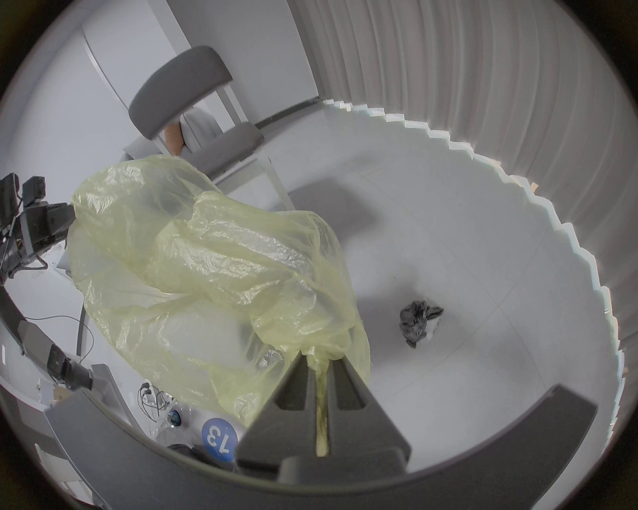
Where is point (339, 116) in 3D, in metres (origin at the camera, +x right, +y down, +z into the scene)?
(0.200, -1.327, 1.361)

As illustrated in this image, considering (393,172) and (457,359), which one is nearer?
(457,359)

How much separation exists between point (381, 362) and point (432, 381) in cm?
15.9

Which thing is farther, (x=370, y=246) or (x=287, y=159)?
(x=287, y=159)

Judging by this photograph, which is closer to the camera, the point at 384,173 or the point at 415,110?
the point at 384,173

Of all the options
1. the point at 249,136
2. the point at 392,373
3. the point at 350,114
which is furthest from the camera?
the point at 350,114

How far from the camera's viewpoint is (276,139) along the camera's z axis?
1402 mm

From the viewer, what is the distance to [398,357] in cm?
41.6

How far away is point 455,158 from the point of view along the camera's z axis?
2.370 ft

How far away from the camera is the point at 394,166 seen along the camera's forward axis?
796mm

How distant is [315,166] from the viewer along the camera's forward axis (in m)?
0.971

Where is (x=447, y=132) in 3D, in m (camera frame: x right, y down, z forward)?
(0.837, -0.798, 0.805)

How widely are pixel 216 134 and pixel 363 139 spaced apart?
1321 millimetres

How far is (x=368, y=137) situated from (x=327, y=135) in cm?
33.9

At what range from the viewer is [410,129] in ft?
3.181

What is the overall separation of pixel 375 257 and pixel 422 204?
32.7 cm

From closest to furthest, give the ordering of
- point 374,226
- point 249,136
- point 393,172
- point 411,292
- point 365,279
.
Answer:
point 249,136 < point 411,292 < point 365,279 < point 374,226 < point 393,172

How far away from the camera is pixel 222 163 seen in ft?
1.066

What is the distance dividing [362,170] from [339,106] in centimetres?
142.6

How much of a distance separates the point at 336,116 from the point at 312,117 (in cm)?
30.4

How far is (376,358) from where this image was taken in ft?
1.416

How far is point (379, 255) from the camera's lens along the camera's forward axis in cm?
58.6

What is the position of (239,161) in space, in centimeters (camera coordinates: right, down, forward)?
(-18.3, -21.7, 34.7)
